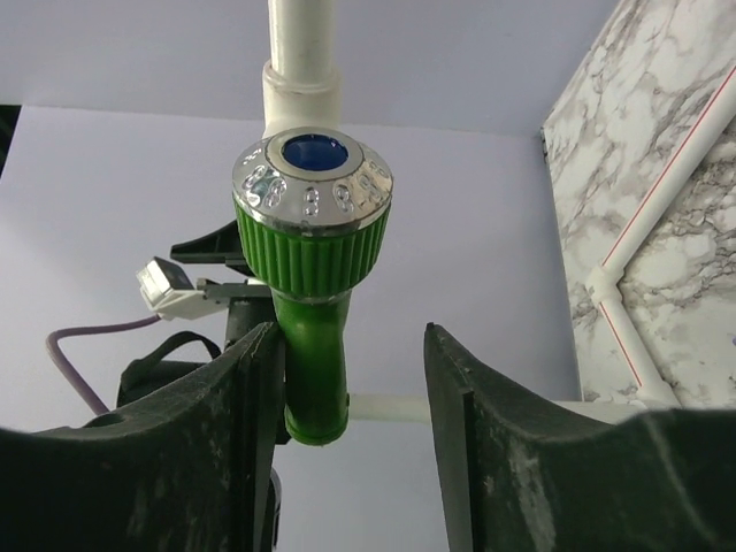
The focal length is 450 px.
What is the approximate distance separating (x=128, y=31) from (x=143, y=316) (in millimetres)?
414

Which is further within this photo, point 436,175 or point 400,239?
point 436,175

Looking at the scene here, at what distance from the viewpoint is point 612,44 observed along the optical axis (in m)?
0.607

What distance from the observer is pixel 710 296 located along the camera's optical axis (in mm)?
427

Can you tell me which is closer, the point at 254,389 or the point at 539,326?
the point at 254,389

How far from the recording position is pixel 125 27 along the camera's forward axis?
0.635 metres

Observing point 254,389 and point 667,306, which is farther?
point 667,306

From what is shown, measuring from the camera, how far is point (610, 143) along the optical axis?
1.967 ft

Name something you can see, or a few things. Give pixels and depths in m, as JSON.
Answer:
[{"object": "bright green plastic faucet", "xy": [312, 246], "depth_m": 0.101}]

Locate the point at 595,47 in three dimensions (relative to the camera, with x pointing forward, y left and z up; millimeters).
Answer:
(648, -325, 337)

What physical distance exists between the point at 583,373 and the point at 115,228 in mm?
741

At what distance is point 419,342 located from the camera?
2.285 ft

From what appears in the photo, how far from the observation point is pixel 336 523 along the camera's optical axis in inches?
23.44

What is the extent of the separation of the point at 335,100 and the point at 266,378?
12.5 centimetres

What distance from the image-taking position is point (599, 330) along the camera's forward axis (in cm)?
60.3

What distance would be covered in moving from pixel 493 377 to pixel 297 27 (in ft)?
0.489

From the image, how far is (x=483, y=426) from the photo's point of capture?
7.5 cm

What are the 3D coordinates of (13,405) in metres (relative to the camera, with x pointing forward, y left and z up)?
(0.597, 0.481, -0.169)
